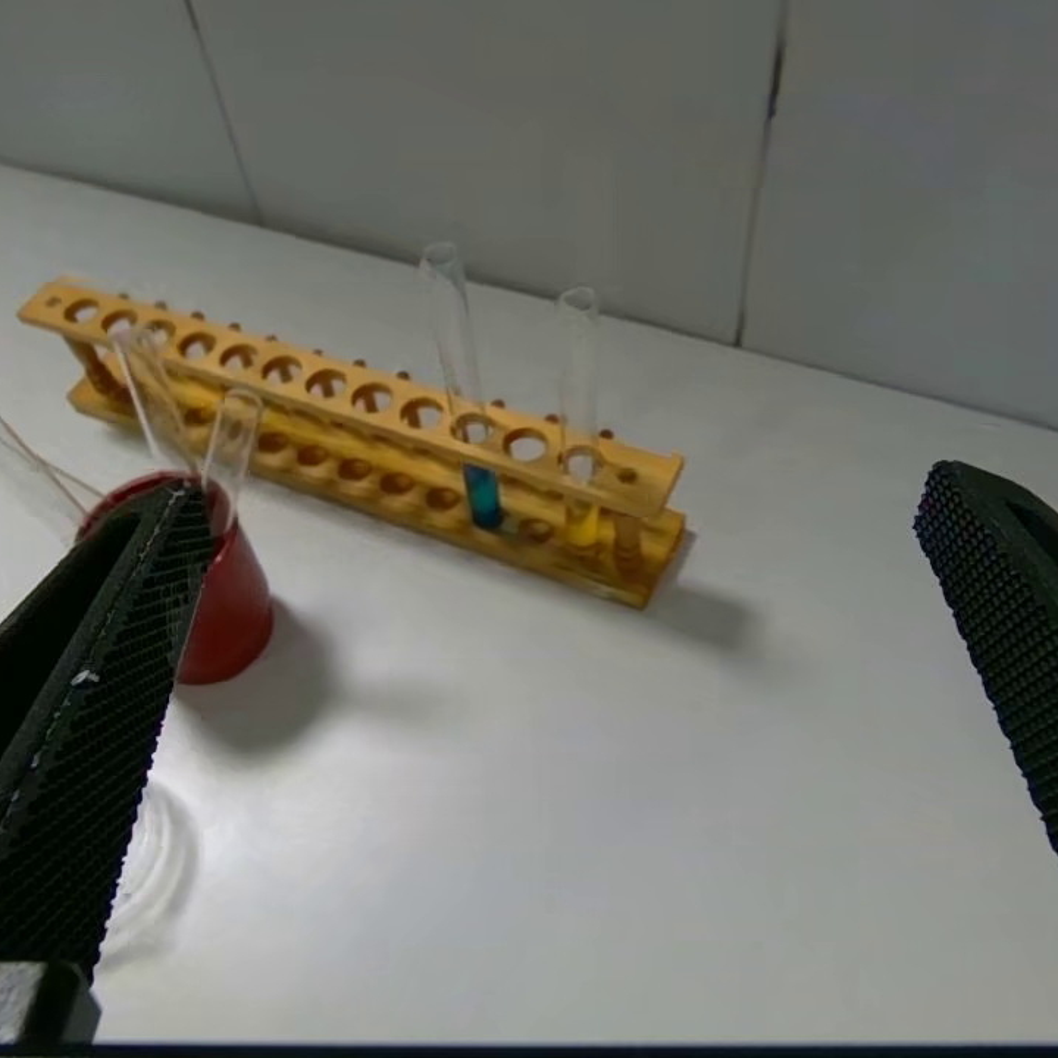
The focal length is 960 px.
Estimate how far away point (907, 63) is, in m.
0.451
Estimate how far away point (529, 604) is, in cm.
52.3
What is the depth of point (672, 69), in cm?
50.9
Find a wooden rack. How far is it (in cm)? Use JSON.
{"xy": [375, 475], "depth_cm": 57.1}
